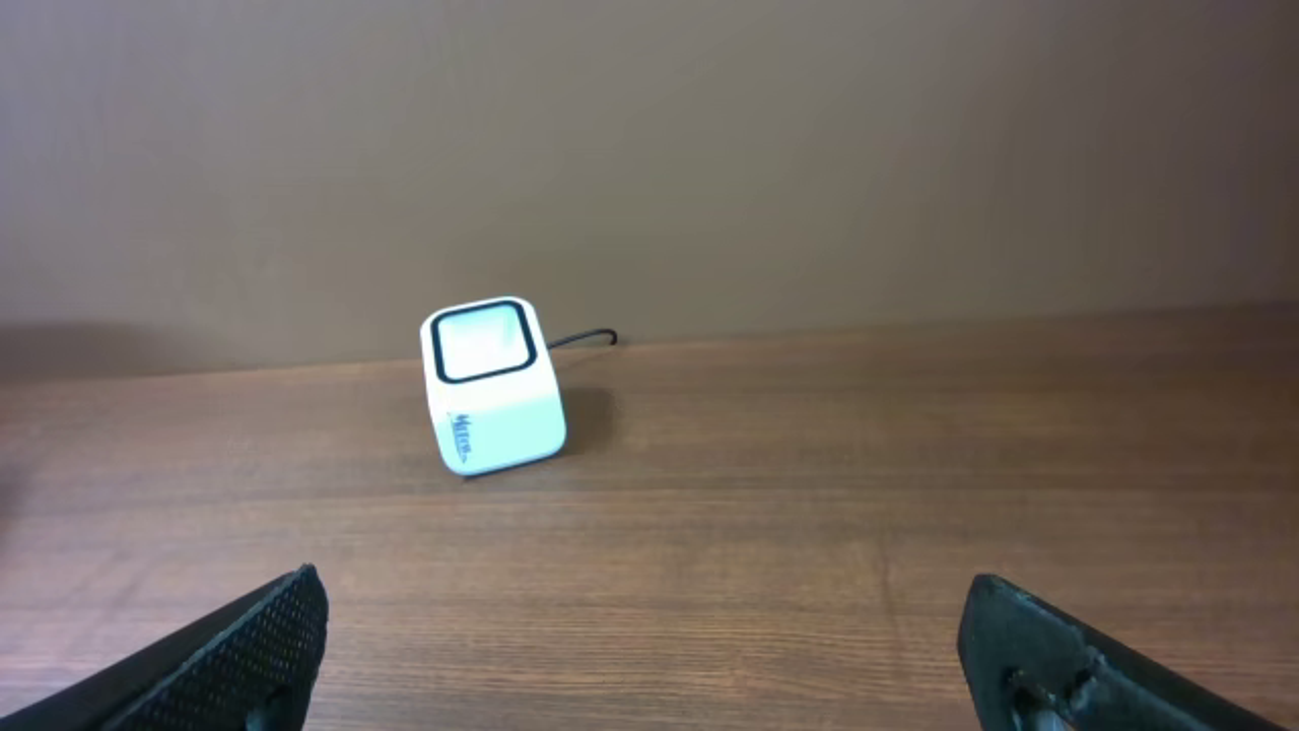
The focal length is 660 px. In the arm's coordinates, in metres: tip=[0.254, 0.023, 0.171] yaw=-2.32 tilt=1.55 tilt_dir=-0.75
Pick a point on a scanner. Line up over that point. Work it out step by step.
Scanner: pixel (492, 386)
Where the gripper would land: below the picture
Gap right in the picture ≈ -0.120 m
Gap up in the picture ≈ 0.335 m
Picture right, in the arm's axes = (cos(yaw), sin(yaw)) = (cos(-2.32), sin(-2.32)) = (-0.681, -0.732)
Picture up, in the arm's axes = (-sin(yaw), cos(yaw)) = (0.732, -0.681)
Move = gap right × picture right + gap up × picture up = -0.120 × (-0.681, -0.732) + 0.335 × (0.732, -0.681) = (0.327, -0.140) m
New position = tip + move = (0.254, 0.023) + (0.327, -0.140) = (0.581, -0.117) m
Distance to move = √(0.327² + (-0.140)²) = 0.356 m
Lined up to begin with (within 0.02 m)? 0.356 ≥ 0.02, so no
